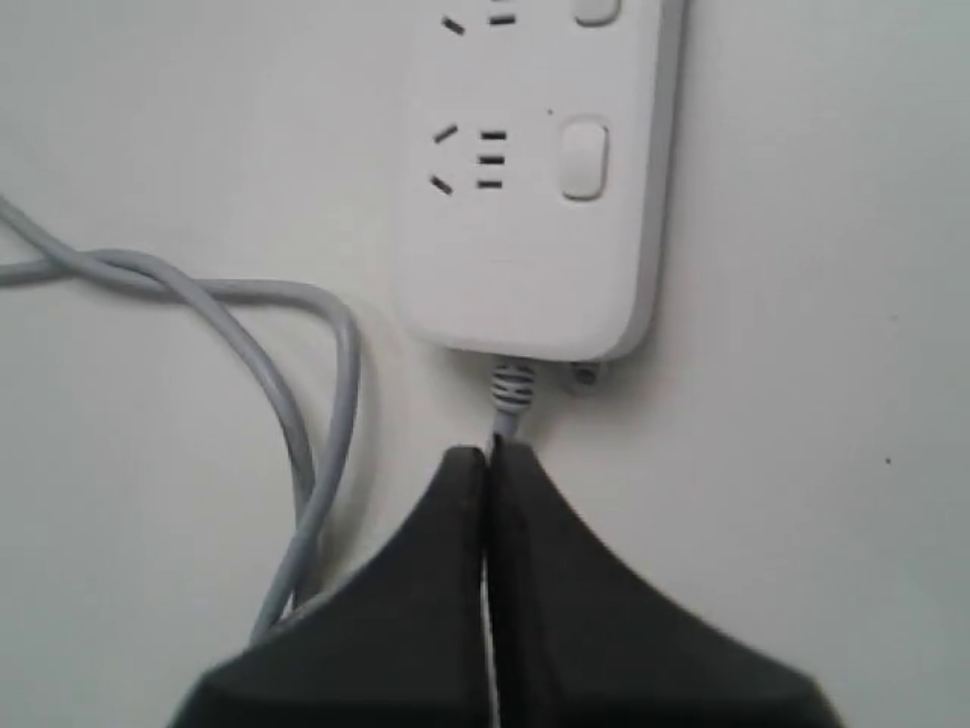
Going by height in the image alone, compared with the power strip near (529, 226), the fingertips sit lower.
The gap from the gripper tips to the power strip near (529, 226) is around 9.0 centimeters.
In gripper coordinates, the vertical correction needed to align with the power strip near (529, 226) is 3.0 centimeters up.
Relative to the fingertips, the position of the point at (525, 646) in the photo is lower.
